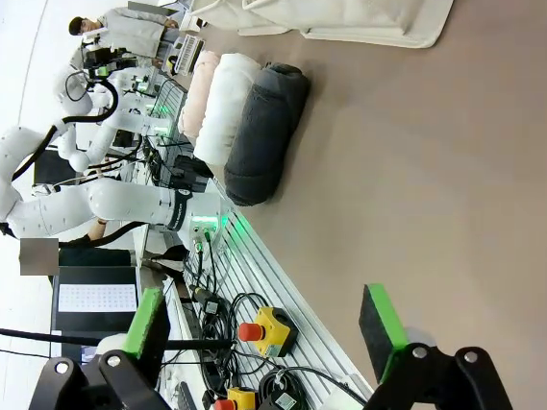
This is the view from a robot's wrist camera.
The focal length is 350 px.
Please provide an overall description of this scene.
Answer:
The image, which appears rotated sideways, shows a brown work surface with three rolled cloths and a cream-coloured fabric item near its edge. Beside it are white robotic arms, a metal frame with tangled black cables, and yellow boxes with red buttons. A person wearing a dark cap is visible in the background, and the gripper's green-and-black fingers appear in the foreground.
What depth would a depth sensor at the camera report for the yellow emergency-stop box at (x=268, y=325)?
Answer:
64.6 cm
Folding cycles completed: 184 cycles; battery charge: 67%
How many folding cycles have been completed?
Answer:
184 cycles
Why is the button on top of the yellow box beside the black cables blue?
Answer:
The button on the yellow box is red, not blue.
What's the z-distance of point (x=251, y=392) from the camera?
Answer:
71.2 cm
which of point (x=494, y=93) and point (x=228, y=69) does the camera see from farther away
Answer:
point (x=228, y=69)
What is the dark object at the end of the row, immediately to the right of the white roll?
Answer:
A rolled dark grey cloth.
